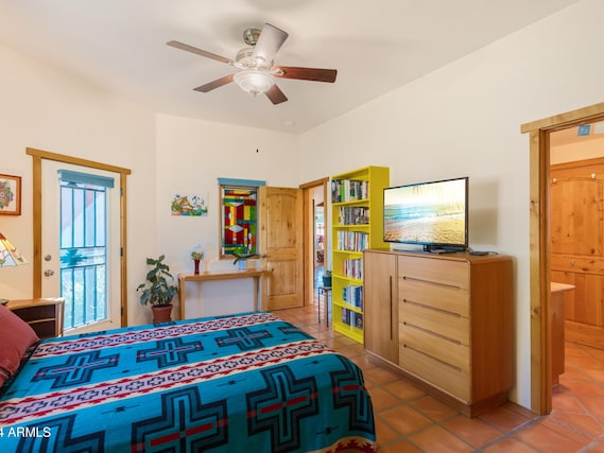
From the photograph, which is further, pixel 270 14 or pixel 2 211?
pixel 2 211

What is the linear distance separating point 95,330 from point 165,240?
4.28ft

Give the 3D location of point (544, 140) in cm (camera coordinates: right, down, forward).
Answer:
(170, -60, 218)

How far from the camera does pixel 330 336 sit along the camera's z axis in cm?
383

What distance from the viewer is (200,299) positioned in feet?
14.9

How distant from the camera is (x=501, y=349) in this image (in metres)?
2.27

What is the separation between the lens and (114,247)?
384 cm

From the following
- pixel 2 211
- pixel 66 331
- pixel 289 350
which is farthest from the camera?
pixel 66 331

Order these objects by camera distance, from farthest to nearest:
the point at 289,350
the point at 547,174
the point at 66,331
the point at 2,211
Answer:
the point at 66,331, the point at 2,211, the point at 547,174, the point at 289,350

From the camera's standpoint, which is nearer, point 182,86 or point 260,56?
point 260,56

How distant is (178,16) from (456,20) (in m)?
1.95

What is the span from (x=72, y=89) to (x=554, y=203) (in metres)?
5.55

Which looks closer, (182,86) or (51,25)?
(51,25)

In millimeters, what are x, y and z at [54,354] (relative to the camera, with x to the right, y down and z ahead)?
(-1360, 710, 1820)

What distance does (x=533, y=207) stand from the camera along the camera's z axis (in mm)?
2172

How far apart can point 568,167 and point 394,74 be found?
247cm

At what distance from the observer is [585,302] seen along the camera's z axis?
3472 millimetres

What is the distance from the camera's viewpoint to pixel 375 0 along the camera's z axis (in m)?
2.06

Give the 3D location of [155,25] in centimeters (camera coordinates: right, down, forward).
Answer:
(-107, -147, 239)

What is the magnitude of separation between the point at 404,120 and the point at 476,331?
7.05ft

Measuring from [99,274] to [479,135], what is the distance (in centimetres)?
412

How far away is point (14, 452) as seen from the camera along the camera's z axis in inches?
41.7

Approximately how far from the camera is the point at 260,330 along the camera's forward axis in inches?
85.6
